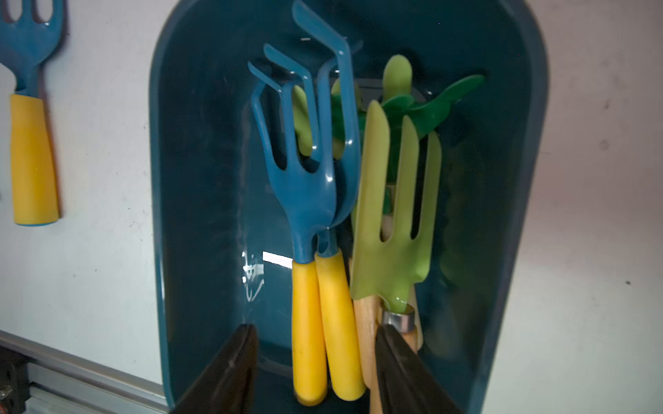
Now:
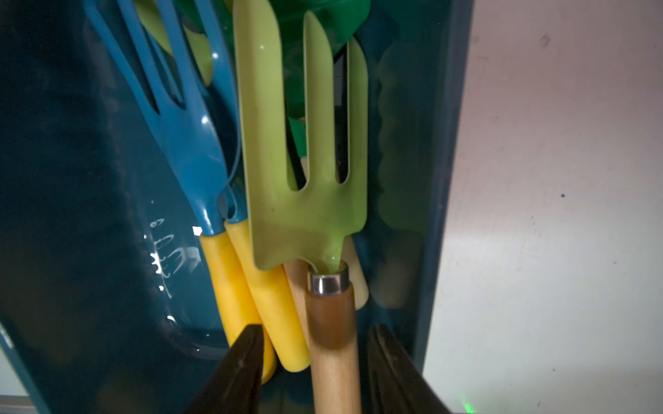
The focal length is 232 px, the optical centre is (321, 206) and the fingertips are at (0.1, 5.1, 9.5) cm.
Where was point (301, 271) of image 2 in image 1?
[372, 307]
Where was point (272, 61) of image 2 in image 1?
[383, 149]
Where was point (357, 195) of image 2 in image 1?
[423, 251]
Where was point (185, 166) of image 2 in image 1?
[299, 211]
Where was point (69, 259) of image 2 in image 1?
[198, 263]
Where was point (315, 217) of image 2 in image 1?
[392, 263]
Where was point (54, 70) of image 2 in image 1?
[218, 133]
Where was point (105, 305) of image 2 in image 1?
[208, 303]
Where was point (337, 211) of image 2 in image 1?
[407, 261]
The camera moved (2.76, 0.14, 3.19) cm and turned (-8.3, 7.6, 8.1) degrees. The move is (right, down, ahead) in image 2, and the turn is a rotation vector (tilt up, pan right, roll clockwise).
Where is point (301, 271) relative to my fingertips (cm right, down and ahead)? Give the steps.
In image 1: (372, 307)
Lens distortion: small
Without the rotation = (372, 307) rotated by (8.3, -7.6, -8.1) degrees = (349, 262)
Shift in x = 349 − 301 = 48 px
Pixels from centre = 349 − 321 = 28 px
Depth = (focal length × move right − pixels from centre × move ahead) ÷ shift = (232 × 2.76 − 28 × 3.19) ÷ 48 = (640.32 − 89.32) ÷ 48 = 551 ÷ 48 = 11.5 cm
Right of the camera ≈ -1.0 cm
Down from the camera ≈ 3.0 cm
Offset = (right, down, depth) − fingertips = (-1.0, 3.0, 11.5) − (0.1, 5.1, 9.5) = (-1.1, -2.1, 2.0) cm
Between the fingers? no
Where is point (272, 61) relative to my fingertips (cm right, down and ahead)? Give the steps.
In image 1: (383, 149)
Lens distortion: small
Without the rotation = (383, 149) rotated by (8.3, -7.6, -8.1) degrees = (342, 107)
Shift in x = 342 − 272 = 70 px
Pixels from centre = 342 − 321 = 21 px
Depth = (focal length × move right − pixels from centre × move ahead) ÷ shift = (232 × 2.76 − 21 × 3.19) ÷ 70 = (640.32 − 66.99) ÷ 70 = 573.33 ÷ 70 = 8.2 cm
Right of the camera ≈ -1.7 cm
Down from the camera ≈ -4.8 cm
Offset = (right, down, depth) − fingertips = (-1.7, -4.8, 8.2) − (0.1, 5.1, 9.5) = (-1.8, -9.9, -1.3) cm
Between the fingers? no
